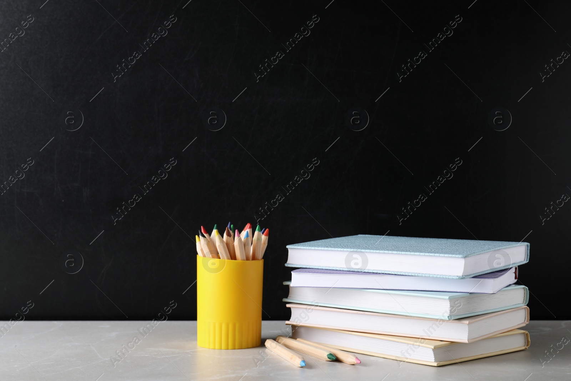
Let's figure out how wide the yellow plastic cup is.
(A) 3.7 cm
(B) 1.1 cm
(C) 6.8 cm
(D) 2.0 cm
(C) 6.8 cm
